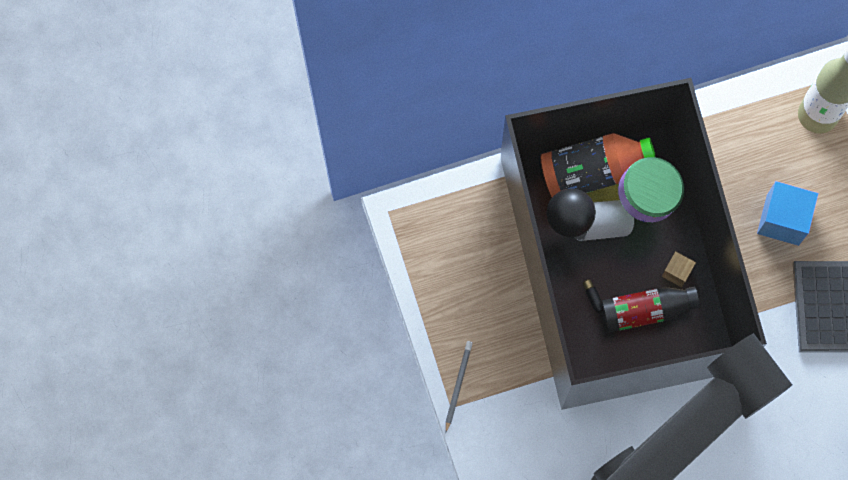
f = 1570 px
In this image, the depth of the plug at (593, 296) is roughly 2.21 m.
The camera sees the can at (651, 189) at a depth of 2.13 m.
Comparing the spot at pixel (574, 92) and the bottle at (593, 163), the more distant object is the spot at pixel (574, 92).
The distance separating the plug at (593, 296) and the bottle at (593, 163) is roughly 0.19 m.
As far as I can tell, the spot at pixel (596, 91) is 2.92 m from the camera.
Measured from the camera, the spot at pixel (743, 168) is 2.28 m away.
Between the spot at pixel (589, 54) and the spot at pixel (598, 112), the one more in the foreground is the spot at pixel (598, 112).
The distance between the lens and the spot at pixel (695, 300) is 2.16 m.
